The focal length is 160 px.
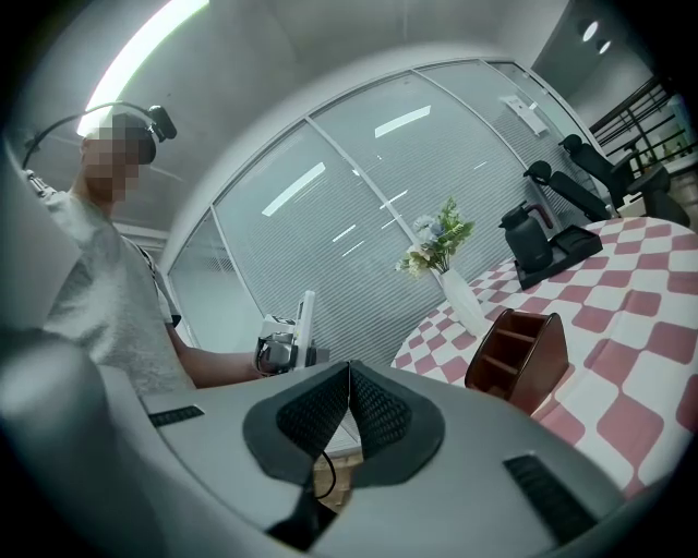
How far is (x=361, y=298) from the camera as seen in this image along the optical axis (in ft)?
3.121

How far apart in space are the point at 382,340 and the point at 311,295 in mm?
820

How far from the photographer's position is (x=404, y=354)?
58.7cm

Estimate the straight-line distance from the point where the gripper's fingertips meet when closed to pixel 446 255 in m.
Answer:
0.397

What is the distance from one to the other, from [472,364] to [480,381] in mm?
41

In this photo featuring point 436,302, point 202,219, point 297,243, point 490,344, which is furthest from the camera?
point 202,219

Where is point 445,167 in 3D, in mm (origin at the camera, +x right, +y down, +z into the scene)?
(582, -690, 811)

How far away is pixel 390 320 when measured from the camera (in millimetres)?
923

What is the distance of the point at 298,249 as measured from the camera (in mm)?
1015

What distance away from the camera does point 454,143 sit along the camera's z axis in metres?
0.783

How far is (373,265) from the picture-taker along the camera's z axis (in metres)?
0.933

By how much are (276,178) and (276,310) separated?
0.951 metres

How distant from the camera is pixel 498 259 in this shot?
30.15 inches

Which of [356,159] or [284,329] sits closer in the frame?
[284,329]

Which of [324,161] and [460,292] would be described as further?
[324,161]

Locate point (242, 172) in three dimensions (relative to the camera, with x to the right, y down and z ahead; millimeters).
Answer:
(-899, -897, 1091)

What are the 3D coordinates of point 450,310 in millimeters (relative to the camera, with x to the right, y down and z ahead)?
(451, 136, 666)

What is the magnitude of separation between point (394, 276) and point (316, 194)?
707 mm

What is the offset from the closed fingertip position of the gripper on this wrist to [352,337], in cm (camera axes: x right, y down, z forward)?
(2.2, 29.5, 86.0)

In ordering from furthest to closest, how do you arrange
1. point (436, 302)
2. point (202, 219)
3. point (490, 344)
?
point (202, 219), point (436, 302), point (490, 344)

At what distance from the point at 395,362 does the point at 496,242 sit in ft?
2.919

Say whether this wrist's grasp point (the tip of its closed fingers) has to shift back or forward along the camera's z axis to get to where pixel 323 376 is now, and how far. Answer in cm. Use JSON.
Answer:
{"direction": "back", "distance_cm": 2.4}

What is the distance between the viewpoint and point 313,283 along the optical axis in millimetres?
1003

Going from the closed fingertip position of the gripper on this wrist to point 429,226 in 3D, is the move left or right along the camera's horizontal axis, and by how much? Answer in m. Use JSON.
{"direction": "right", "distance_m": 0.202}

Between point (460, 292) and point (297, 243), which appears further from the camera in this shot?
point (297, 243)

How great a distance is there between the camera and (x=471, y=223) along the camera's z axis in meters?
0.343

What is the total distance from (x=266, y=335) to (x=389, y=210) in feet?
2.919
